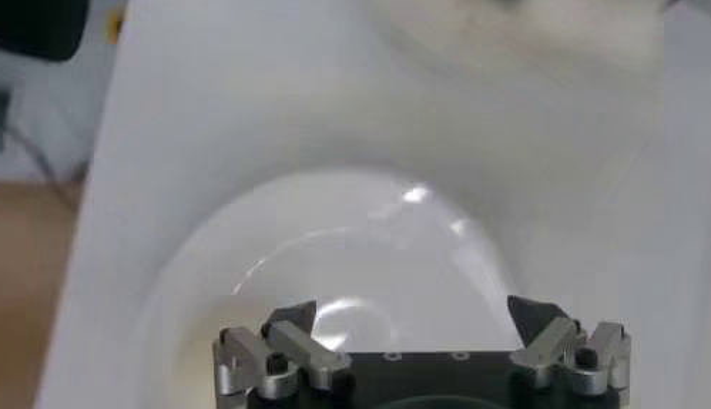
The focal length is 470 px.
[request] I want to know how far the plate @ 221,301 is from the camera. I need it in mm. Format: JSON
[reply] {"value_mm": 383}
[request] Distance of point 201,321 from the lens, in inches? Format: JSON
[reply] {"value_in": 15.0}
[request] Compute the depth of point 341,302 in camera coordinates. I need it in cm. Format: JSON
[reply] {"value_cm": 40.0}
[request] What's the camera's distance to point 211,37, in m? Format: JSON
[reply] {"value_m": 0.386}
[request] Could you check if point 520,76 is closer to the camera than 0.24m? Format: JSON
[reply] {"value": false}
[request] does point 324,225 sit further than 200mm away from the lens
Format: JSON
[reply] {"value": true}
